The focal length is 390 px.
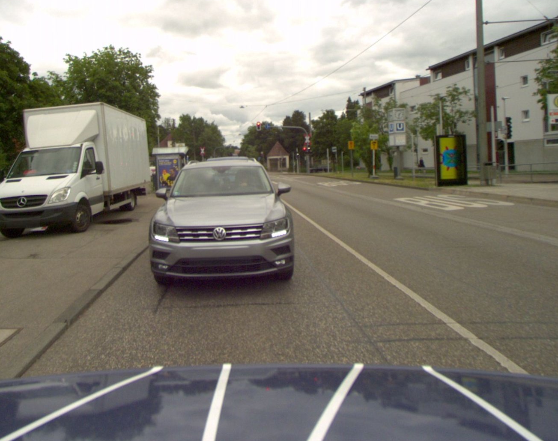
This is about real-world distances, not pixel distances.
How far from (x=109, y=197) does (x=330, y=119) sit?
56.4 meters

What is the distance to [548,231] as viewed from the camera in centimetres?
935

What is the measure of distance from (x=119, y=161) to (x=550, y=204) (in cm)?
1239

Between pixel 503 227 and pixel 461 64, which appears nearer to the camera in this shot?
pixel 503 227

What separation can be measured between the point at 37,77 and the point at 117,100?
1487 centimetres

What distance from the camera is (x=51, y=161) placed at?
996 cm

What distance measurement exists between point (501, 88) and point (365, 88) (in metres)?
17.9

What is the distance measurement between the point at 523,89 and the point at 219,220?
35.5 m

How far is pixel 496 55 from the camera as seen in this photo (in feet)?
112

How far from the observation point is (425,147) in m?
45.4

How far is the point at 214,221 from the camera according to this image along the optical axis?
15.7 ft

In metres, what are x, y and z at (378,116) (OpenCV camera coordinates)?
(12.78, -13.94, 52.59)

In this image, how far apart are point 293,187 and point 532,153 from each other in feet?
64.5

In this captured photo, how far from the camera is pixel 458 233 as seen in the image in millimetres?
9249

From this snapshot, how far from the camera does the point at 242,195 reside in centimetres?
607

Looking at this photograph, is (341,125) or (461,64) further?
(341,125)

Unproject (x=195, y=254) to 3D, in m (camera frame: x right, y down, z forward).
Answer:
(-0.97, 0.37, 4.34)

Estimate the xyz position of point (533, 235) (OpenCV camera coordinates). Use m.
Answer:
(5.18, 0.22, 9.01)

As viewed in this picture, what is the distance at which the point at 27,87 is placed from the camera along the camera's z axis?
21.9m

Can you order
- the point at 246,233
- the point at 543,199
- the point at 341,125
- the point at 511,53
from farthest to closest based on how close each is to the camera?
the point at 341,125 > the point at 511,53 > the point at 543,199 > the point at 246,233

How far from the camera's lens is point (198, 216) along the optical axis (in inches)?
189

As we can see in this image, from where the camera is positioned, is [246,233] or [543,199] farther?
[543,199]

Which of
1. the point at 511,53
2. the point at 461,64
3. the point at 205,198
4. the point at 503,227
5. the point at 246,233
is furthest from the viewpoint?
the point at 461,64
